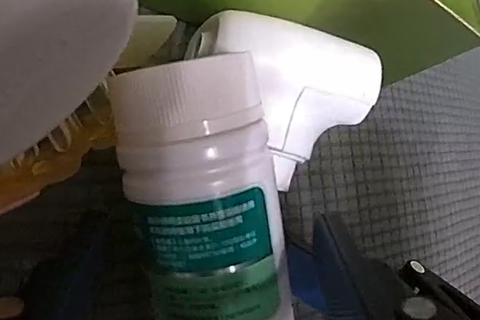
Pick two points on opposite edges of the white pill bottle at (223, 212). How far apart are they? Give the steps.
True size: about 3.3 cm
Opposite edges: (138, 227), (278, 203)
Size in the image = sqrt((278 - 138)^2 + (227 - 203)^2) = 142 px
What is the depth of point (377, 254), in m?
0.185
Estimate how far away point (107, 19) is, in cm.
6.0
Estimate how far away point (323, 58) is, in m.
0.130
